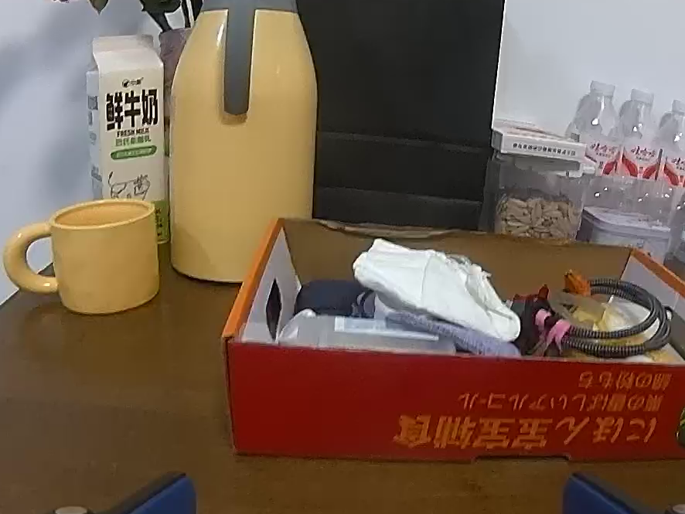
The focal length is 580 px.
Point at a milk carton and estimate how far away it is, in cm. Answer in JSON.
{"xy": [127, 77], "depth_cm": 51.1}
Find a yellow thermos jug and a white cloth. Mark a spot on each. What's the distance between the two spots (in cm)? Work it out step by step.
Yellow thermos jug: at (243, 80), depth ~ 41.9 cm
White cloth: at (454, 290), depth ~ 37.7 cm
Difference in the image plane ~ 23.3 cm
Depth difference = 41.9 - 37.7 = 4.2 cm
Total distance = sqrt(difference in the image plane**2 + depth difference**2) = sqrt(23.3**2 + 4.2**2) = 23.7 cm
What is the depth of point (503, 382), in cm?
28.7
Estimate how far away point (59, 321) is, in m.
0.426
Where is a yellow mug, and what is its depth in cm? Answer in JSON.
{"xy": [106, 266], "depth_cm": 42.8}
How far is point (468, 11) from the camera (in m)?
0.543
